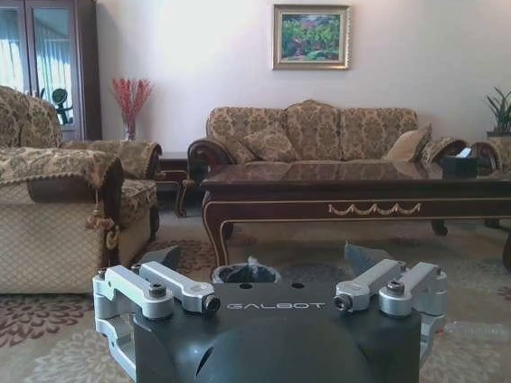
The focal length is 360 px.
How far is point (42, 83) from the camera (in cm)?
327.4
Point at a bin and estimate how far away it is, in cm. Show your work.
Position in the image: (246, 272)
Endpoints: (214, 270), (274, 269)
Apparent size = sqrt((274 - 214)**2 + (270 - 269)**2) = 60 px
Actual size ~ 21.0 cm
Distance = focal length * actual size / apparent size = 360 * 21.0 / 60 = 126.0 cm
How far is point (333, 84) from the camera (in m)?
3.687
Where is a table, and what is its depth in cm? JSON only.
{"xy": [371, 194], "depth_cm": 171.1}
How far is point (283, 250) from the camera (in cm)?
221.7
